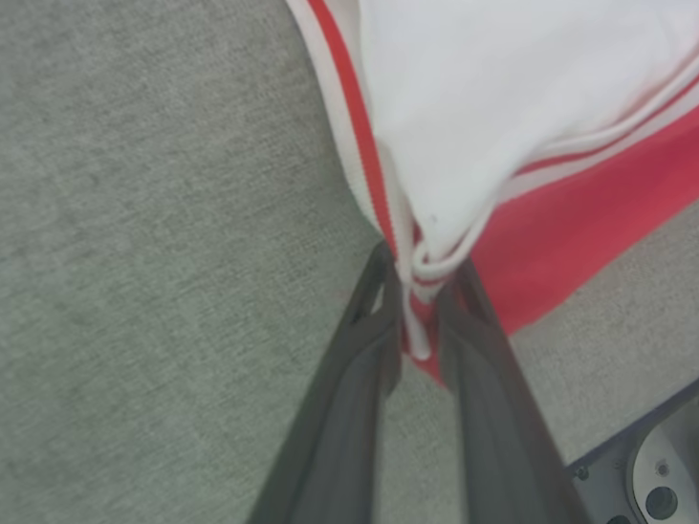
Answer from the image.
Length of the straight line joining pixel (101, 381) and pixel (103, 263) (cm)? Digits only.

3.0

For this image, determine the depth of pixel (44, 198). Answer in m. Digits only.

0.124

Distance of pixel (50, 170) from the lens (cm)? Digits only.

12.4

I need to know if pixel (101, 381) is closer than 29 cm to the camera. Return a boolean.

True

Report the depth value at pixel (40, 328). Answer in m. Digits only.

0.129

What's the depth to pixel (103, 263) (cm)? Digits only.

12.7

